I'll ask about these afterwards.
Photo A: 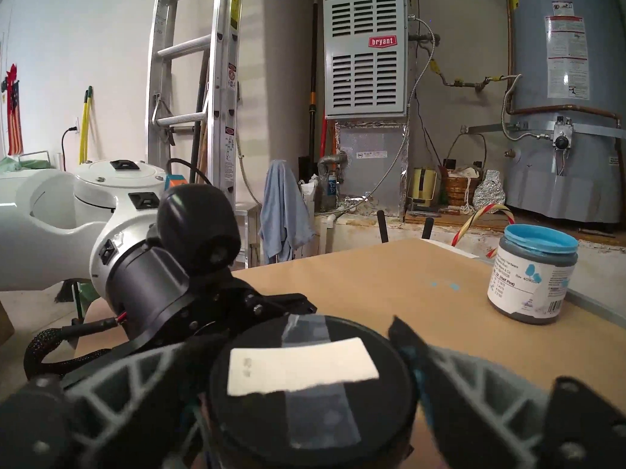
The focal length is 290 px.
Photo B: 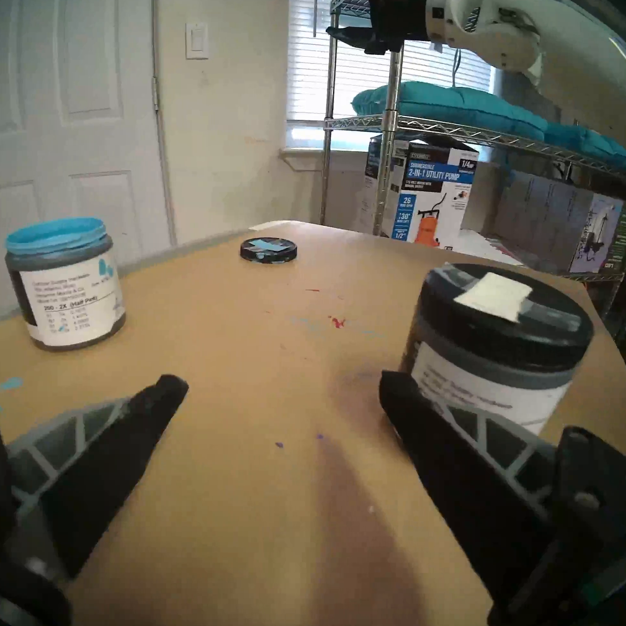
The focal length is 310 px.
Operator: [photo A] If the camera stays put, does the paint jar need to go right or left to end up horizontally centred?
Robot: left
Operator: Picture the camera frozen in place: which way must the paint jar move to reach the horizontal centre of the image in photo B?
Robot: right
